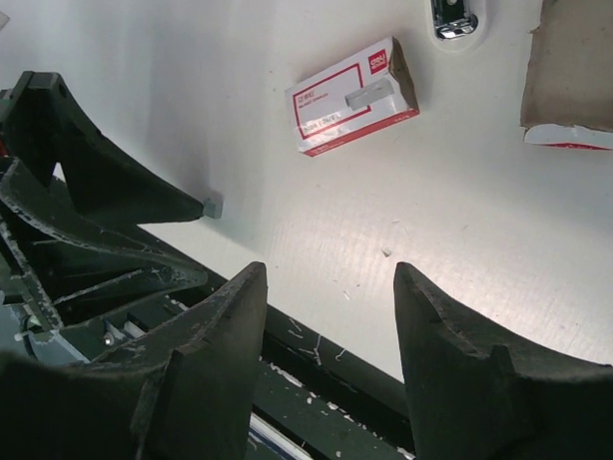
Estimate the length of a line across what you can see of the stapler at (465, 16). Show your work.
Actual span ≈ 2.7 cm
Endpoints: (427, 16), (489, 16)
Span in the image = 489 − 427 = 62 px
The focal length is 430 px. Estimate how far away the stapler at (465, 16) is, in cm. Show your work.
Distance from the camera = focal length × actual span / span in the image = 430 × 2.7 / 62 = 18.7 cm
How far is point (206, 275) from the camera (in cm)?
25.6
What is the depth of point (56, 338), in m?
0.43
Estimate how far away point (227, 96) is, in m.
0.28
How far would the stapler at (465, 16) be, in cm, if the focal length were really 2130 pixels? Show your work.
Distance from the camera = focal length × actual span / span in the image = 2130 × 2.7 / 62 = 92.8 cm
